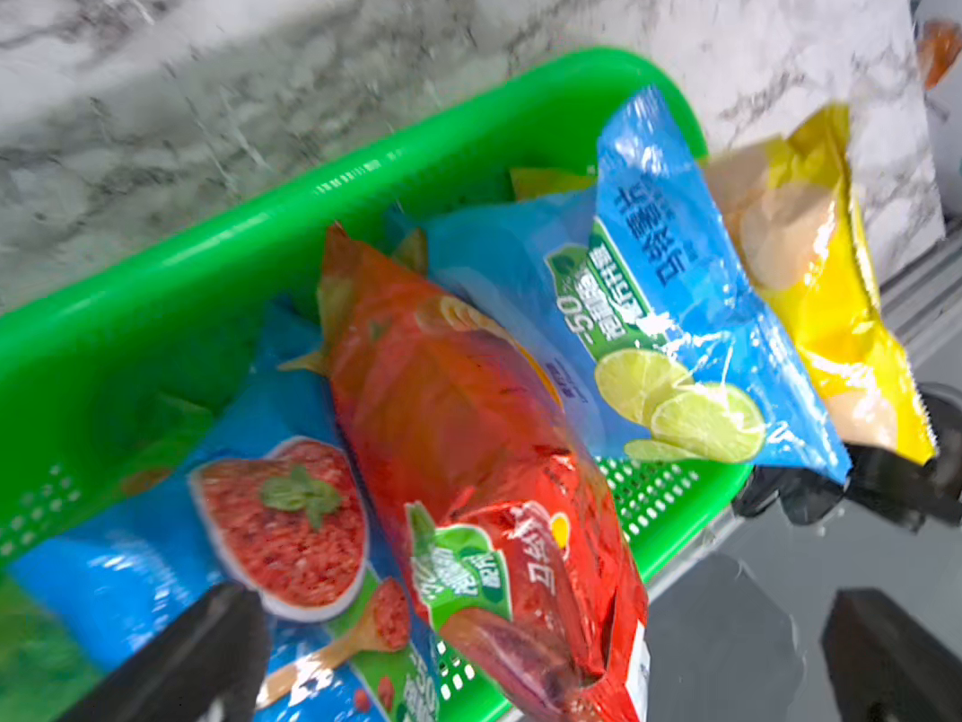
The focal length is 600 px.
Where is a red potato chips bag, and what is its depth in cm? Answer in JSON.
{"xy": [491, 499], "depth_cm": 17.9}
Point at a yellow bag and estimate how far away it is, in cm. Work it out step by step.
Location: (783, 181)
Endpoints: (776, 139), (855, 443)
Span in the image = sqrt((855 - 776)^2 + (443 - 139)^2) = 314 px
Real span ≈ 13.7 cm
Depth = focal length * real span / span in the image = 600 * 13.7 / 314 = 26.2 cm
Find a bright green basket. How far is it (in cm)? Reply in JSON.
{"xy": [36, 413], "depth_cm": 26.7}
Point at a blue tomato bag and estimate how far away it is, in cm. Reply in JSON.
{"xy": [263, 518], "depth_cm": 17.6}
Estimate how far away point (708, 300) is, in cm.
20.7
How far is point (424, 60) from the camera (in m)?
0.36
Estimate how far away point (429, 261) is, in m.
0.29
